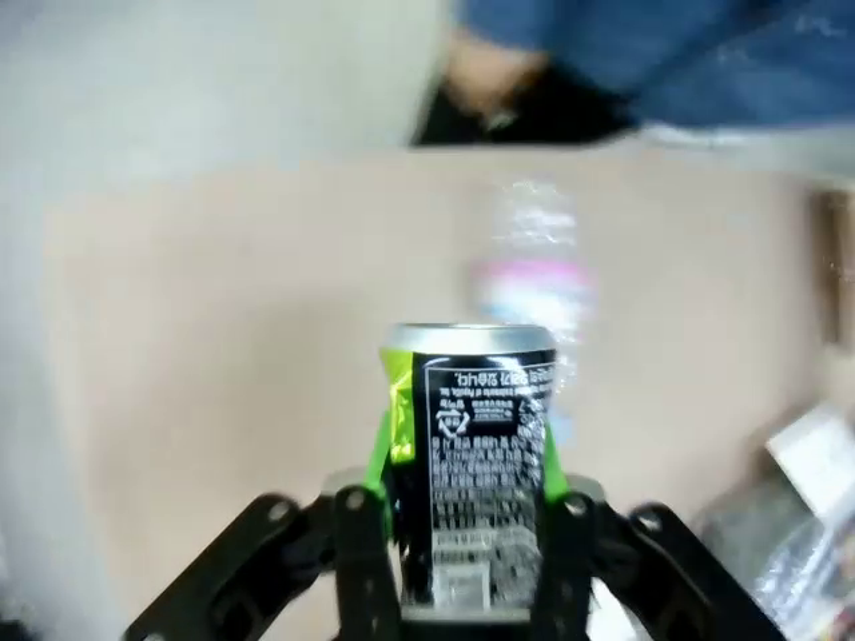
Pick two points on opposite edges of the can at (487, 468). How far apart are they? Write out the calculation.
True size: about 3.9 cm
Edge pixels: (392, 468), (544, 468)
Apparent size = 544 - 392 = 152 px
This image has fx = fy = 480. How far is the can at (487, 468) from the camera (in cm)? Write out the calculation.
Depth = focal length * true size / apparent size = 480 * 3.9 / 152 = 12.3 cm
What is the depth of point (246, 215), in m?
0.278
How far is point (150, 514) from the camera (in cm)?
26.2
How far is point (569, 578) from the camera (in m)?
0.086
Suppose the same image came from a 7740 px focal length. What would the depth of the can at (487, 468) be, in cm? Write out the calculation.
Depth = focal length * true size / apparent size = 7740 * 3.9 / 152 = 198.6 cm
